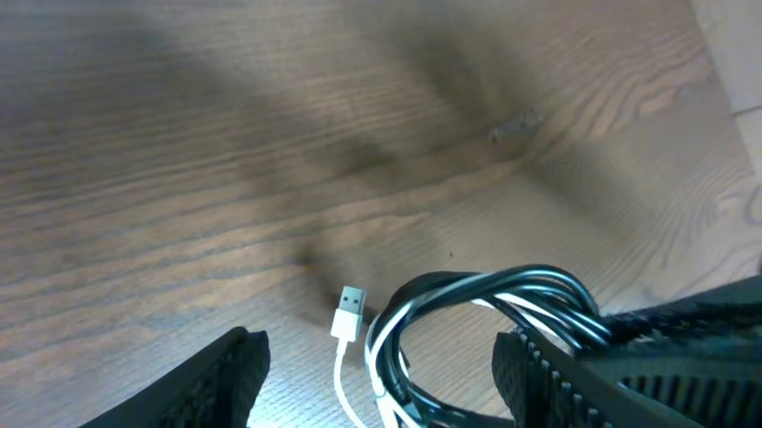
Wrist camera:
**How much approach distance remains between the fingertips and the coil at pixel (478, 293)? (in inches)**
Around 1.8 inches

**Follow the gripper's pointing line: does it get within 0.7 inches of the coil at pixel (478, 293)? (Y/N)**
N

